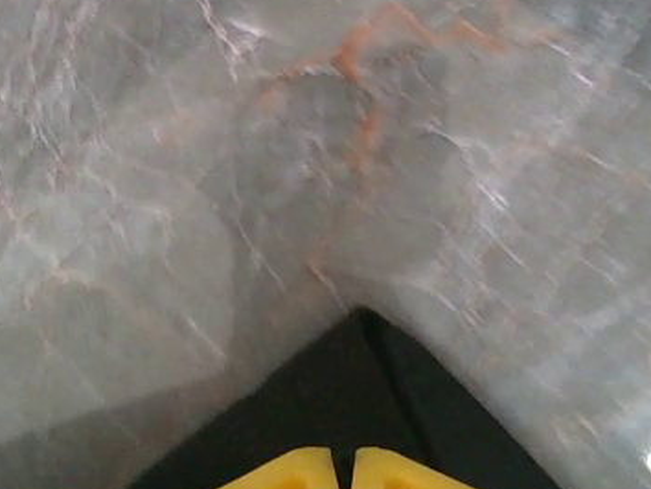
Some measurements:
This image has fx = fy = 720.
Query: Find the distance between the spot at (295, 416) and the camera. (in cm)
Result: around 13 centimeters
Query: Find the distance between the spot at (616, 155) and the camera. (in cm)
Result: around 13 centimeters
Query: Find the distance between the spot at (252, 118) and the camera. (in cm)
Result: around 13 centimeters
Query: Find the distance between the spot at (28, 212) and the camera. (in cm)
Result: around 14 centimeters
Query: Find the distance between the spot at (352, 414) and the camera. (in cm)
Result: around 13 centimeters
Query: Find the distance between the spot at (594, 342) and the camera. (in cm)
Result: around 14 centimeters
